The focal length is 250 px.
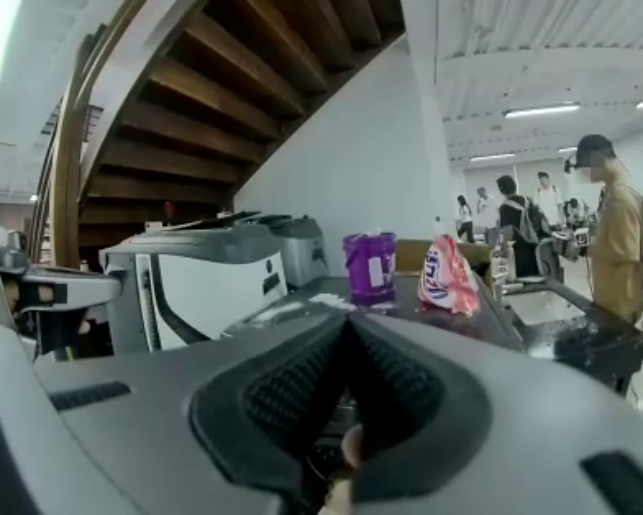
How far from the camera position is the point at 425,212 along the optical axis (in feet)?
5.193

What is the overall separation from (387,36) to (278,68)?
0.907m

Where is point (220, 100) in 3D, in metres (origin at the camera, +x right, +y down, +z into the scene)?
(-0.614, -0.869, 1.199)

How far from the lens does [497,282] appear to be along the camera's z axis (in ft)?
3.426

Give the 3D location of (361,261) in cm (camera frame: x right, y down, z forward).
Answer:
(11.3, 1.3, 70.2)

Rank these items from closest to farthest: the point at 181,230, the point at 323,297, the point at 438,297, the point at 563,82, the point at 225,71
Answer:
the point at 438,297 < the point at 323,297 < the point at 181,230 < the point at 225,71 < the point at 563,82

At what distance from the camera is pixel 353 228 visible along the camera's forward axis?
1767 millimetres

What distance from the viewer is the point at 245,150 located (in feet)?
5.756

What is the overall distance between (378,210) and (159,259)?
1.358 metres

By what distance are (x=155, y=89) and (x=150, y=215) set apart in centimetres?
105.5

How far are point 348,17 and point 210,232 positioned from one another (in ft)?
5.010

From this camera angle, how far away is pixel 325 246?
1.861 metres

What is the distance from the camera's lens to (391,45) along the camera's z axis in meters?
1.373

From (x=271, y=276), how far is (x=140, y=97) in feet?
3.762

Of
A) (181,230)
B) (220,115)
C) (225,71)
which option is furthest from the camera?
(220,115)

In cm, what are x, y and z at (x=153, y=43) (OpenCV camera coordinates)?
(-77.0, -85.3, 70.8)

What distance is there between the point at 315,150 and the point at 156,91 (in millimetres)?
1148

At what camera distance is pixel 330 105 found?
164.9 cm

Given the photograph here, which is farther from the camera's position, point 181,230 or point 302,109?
point 302,109

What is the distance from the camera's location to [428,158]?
149.9cm

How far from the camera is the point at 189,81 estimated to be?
0.979 m

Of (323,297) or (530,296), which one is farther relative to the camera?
(530,296)

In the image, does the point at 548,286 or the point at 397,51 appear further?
the point at 397,51
